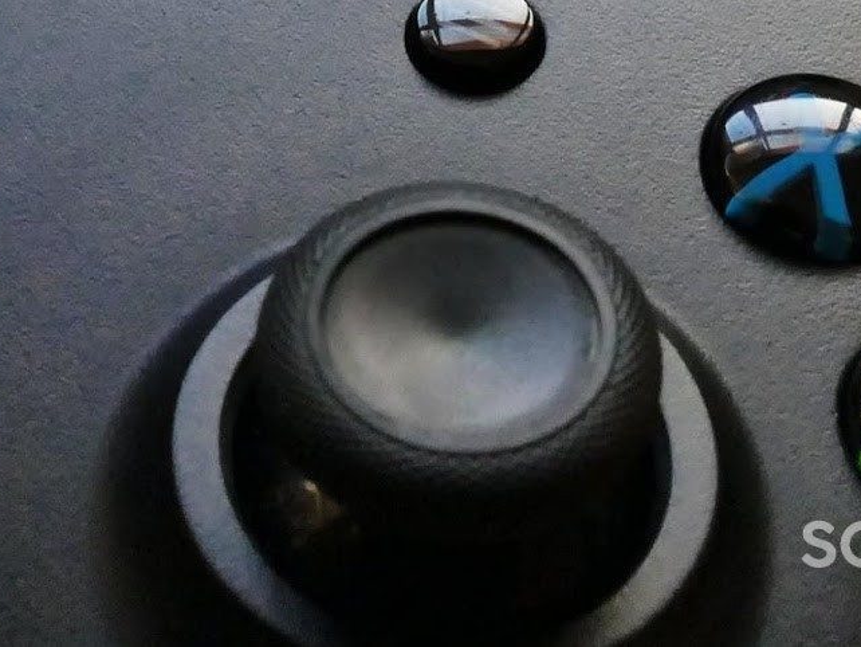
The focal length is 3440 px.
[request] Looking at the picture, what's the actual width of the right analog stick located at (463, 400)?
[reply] 1.8 cm
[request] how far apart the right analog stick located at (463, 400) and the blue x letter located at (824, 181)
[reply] 2.7 cm
